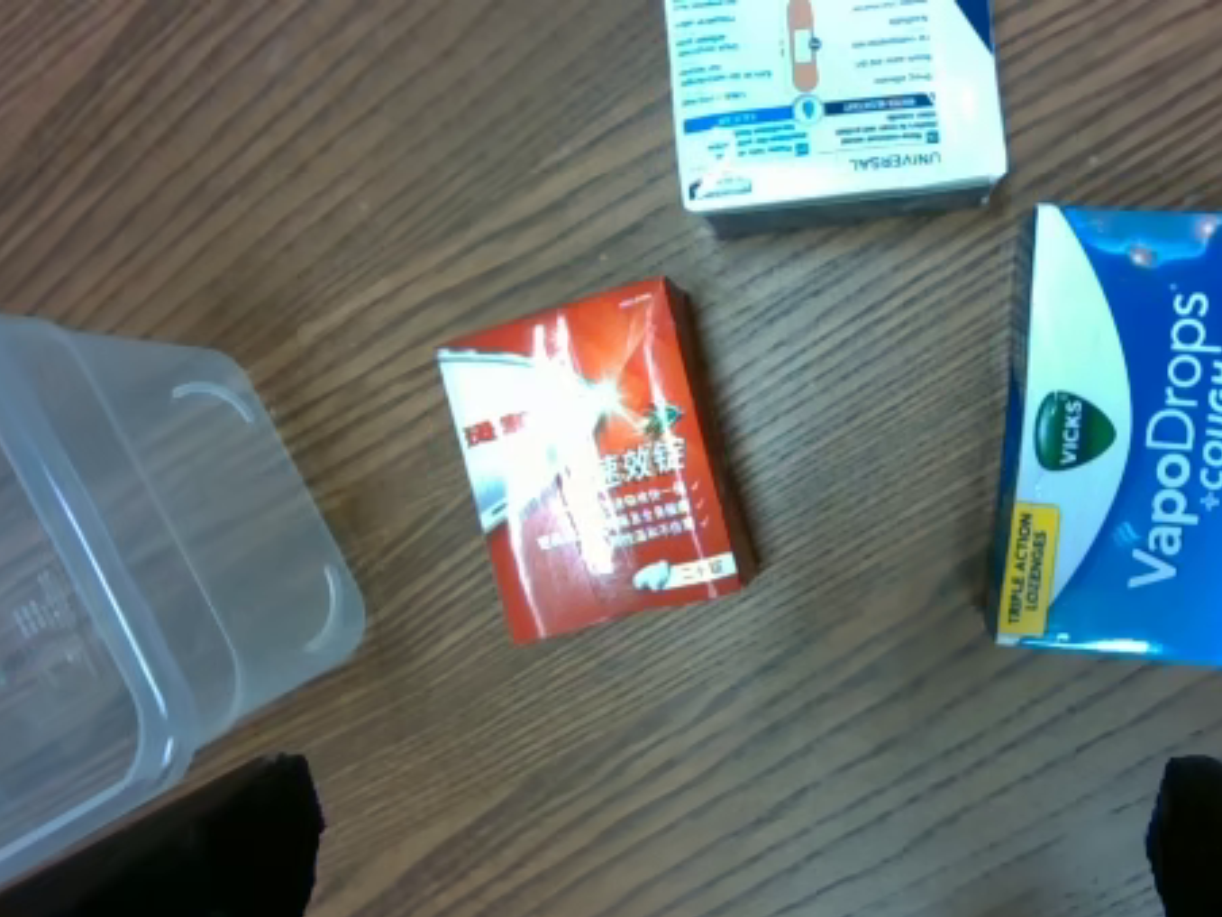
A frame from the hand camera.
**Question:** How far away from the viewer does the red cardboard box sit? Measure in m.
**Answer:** 0.238 m

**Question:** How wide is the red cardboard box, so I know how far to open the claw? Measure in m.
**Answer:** 0.069 m

